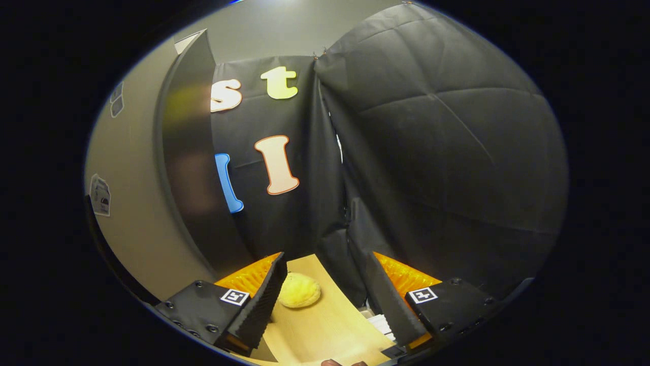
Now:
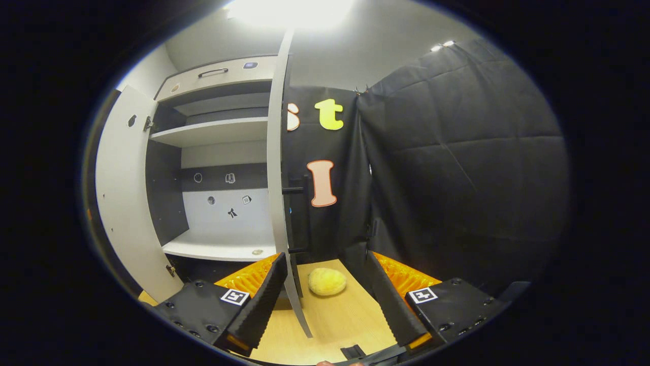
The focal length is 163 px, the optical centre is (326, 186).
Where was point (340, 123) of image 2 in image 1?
[293, 90]
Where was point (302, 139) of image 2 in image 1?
[246, 116]
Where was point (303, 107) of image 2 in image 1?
[246, 81]
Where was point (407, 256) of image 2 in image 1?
[397, 246]
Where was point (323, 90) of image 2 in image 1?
[272, 60]
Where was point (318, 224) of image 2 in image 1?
[281, 215]
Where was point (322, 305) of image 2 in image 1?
[295, 318]
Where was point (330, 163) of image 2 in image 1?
[284, 139]
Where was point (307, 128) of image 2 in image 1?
[253, 103]
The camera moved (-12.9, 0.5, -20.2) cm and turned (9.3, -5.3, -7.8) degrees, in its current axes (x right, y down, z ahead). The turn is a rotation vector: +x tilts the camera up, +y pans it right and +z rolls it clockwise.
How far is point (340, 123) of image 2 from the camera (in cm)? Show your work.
Match in image 1: (293, 90)
Lens distortion: too large to triangulate
Depth ~ 106.8 cm
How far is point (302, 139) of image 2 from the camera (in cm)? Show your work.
Match in image 1: (246, 116)
Lens distortion: too large to triangulate
Depth ~ 96.0 cm
